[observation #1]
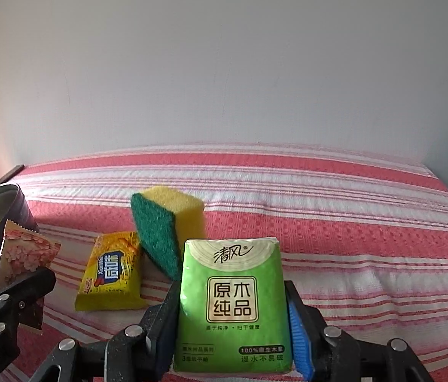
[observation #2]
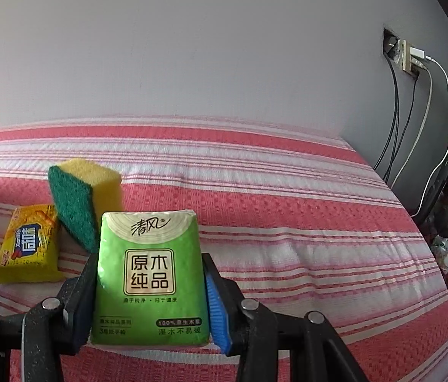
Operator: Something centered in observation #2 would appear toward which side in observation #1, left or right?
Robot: Right
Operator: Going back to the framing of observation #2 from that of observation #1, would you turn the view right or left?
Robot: Right
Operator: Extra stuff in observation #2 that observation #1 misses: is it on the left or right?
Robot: Right
